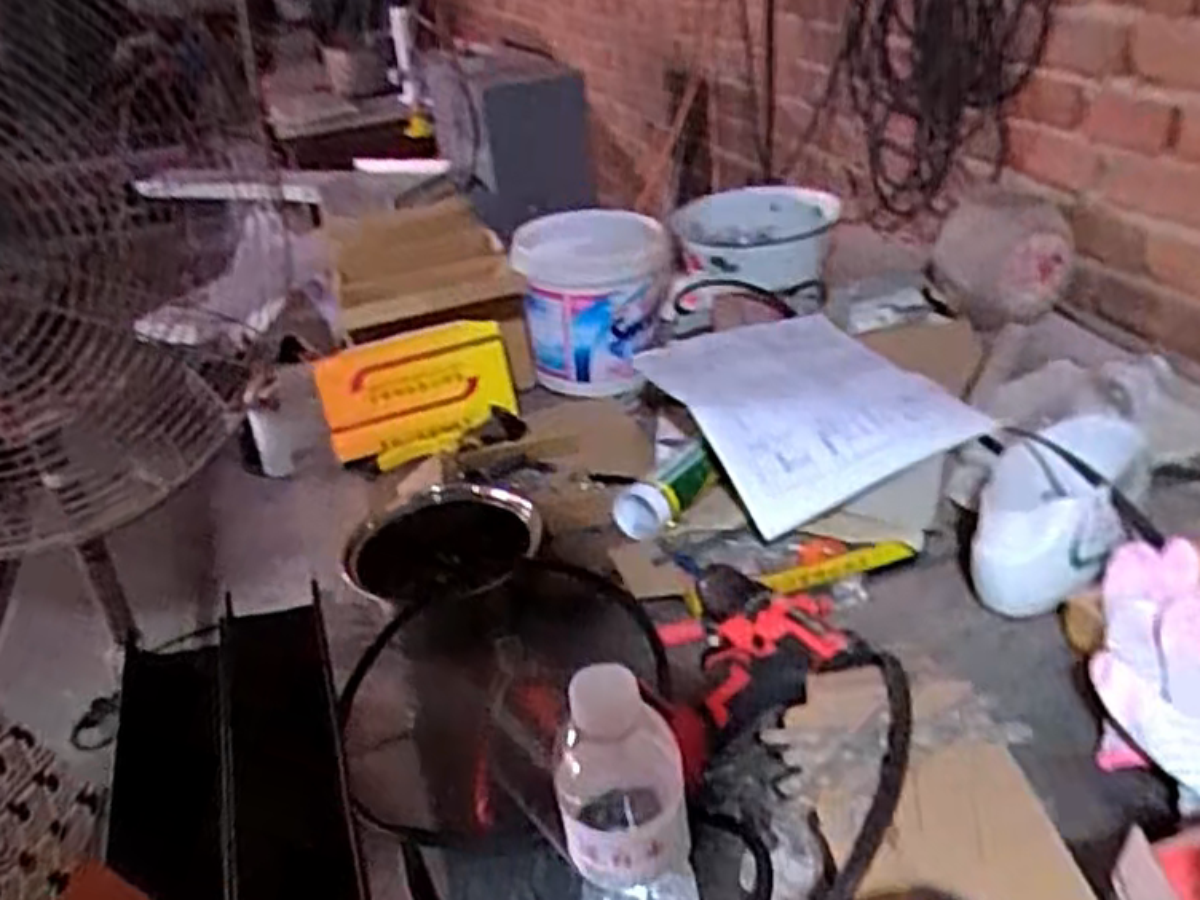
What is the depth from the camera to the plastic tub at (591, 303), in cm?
119.3
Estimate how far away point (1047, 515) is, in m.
0.77
